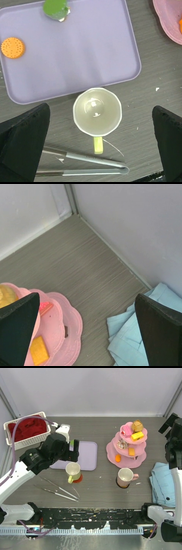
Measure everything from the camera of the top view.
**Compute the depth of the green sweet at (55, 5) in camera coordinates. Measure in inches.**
Around 14.3 in.

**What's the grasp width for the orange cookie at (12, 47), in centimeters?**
About 5.2 cm.

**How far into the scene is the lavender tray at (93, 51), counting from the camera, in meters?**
Approximately 0.405 m.

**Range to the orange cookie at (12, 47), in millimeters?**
The depth is 375 mm.

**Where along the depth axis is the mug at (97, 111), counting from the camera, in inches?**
Looks like 15.5 in.

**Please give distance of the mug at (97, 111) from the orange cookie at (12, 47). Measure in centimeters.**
Around 23.6 cm.

